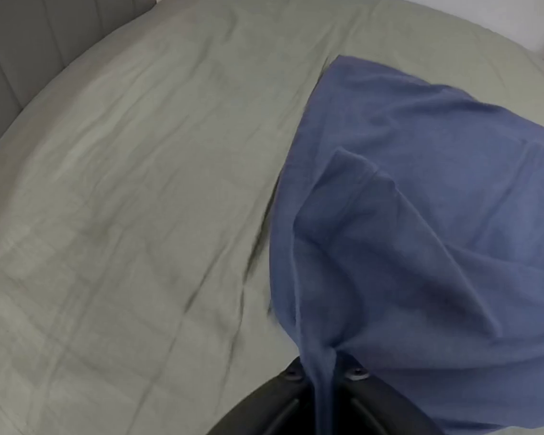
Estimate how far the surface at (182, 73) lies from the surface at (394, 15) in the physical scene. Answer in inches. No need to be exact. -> 19 in.
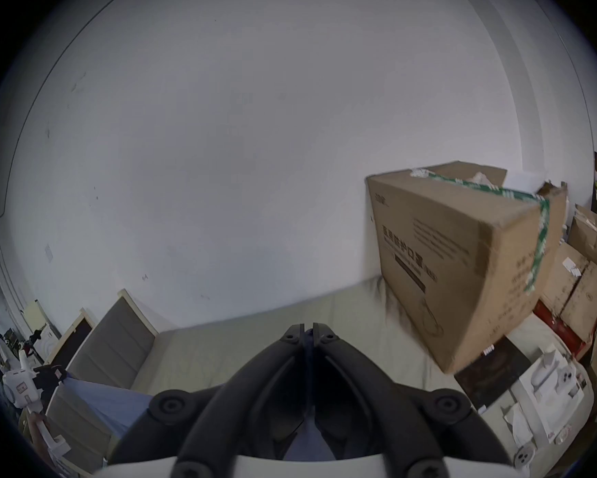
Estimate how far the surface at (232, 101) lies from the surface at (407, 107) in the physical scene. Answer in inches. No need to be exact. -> 28 in.
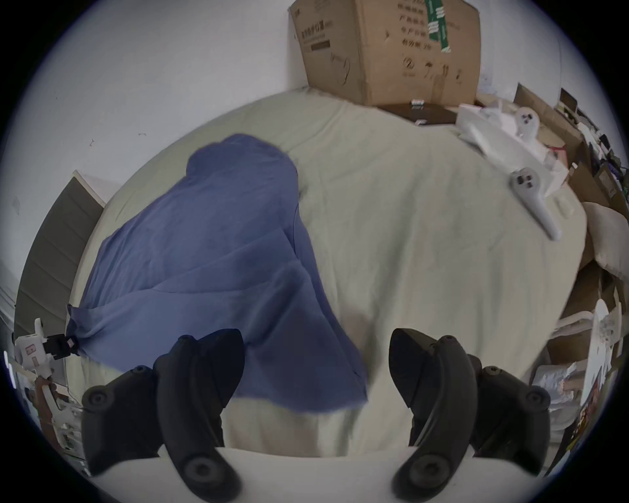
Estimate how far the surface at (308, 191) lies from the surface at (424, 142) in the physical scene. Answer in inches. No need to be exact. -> 10 in.
